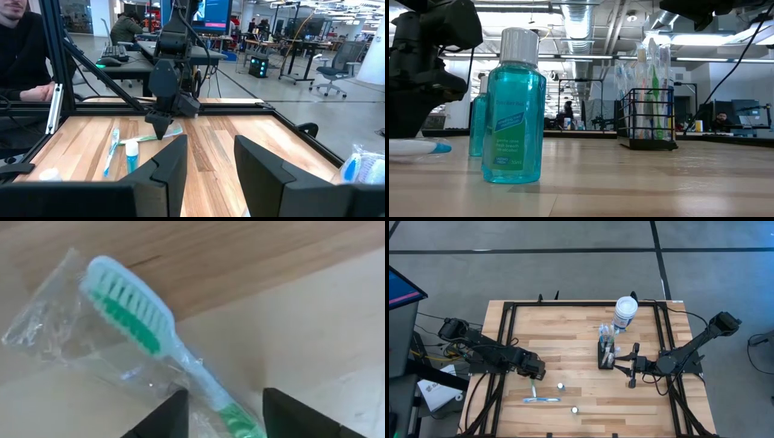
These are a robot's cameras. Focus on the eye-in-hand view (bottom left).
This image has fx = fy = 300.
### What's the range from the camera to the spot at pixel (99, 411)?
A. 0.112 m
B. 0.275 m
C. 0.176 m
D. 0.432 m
A. 0.112 m

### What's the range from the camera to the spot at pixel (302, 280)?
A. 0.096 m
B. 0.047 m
A. 0.096 m

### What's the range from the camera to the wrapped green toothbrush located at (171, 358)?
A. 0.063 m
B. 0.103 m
B. 0.103 m

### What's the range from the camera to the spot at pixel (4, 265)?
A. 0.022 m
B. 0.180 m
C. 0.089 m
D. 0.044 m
C. 0.089 m

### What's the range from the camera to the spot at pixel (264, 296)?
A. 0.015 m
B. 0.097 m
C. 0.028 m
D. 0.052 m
B. 0.097 m

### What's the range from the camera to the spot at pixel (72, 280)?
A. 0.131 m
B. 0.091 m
B. 0.091 m

